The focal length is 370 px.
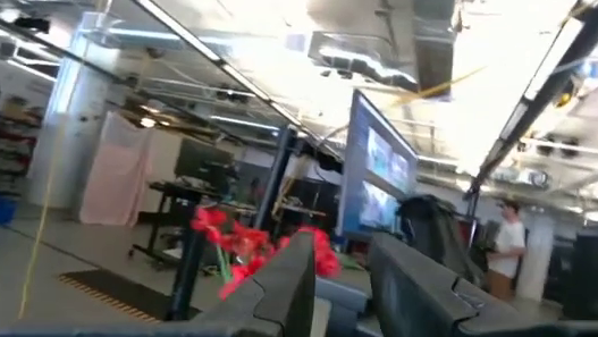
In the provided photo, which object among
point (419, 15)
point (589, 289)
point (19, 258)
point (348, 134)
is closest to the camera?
point (348, 134)

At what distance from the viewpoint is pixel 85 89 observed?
5567 millimetres

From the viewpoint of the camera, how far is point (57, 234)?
14.609ft

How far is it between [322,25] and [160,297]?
10.028 feet

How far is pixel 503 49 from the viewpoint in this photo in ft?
10.360

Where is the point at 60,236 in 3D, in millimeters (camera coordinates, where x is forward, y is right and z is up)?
(4385, -2822, -810)

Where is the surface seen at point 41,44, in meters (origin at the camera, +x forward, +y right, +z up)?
(5.409, -3.688, 1.769)

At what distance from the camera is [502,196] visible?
5027mm

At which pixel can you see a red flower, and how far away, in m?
(247,237), 0.327 m

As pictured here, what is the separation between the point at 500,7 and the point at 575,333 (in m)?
3.363

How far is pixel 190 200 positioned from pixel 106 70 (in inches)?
109.26

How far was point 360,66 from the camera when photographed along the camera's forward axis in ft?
13.151

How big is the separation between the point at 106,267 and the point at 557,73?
443.2 centimetres

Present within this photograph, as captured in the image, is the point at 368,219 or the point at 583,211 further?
the point at 583,211

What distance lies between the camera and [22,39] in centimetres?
530.3

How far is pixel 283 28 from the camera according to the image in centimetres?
402.1

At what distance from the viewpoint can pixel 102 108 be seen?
5.724 m

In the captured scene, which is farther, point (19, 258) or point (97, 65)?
point (97, 65)
